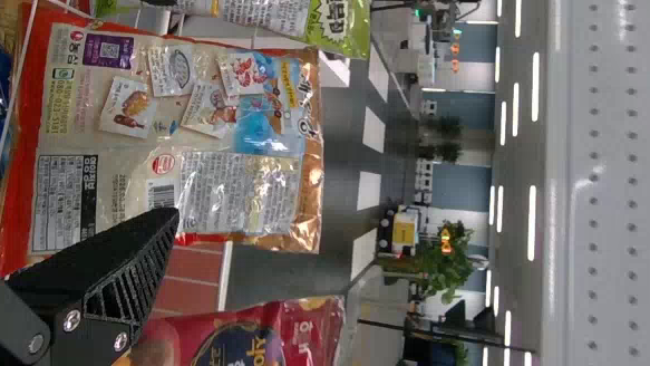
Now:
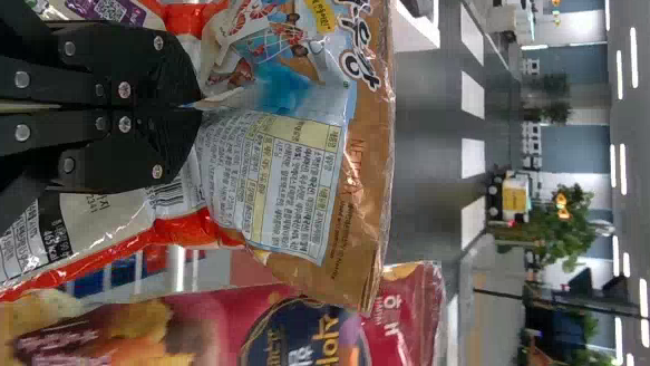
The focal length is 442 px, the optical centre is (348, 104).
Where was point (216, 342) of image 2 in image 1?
[172, 357]
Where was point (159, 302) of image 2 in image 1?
hidden
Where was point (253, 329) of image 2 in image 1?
[201, 347]
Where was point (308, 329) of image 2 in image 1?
[243, 347]
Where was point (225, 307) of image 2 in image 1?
[179, 330]
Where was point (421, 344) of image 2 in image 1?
[324, 360]
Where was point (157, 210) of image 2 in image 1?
hidden
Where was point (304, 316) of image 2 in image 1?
[241, 337]
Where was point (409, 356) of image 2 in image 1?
out of view
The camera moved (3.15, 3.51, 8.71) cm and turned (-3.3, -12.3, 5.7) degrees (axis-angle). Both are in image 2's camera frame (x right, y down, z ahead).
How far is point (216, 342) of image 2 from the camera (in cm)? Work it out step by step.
Match in image 1: (172, 357)
Lens distortion: small
Corrected for the turn = (172, 357) rotated by (3.3, 12.3, -5.7) degrees = (300, 323)
Shift in x = 300 − 216 = 84 px
Pixels from centre = 300 − 348 = -48 px
Depth = (focal length × move right − pixels from centre × move ahead) / shift = (442 × 3.15 − (-48) × 8.71) / 84 = (1392.3 − (-418.08)) / 84 = 1810.38 / 84 = 21.6 cm
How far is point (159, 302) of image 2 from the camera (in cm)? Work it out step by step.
Match in image 1: hidden, so can't triangulate
Estimated depth ≈ 23.3 cm
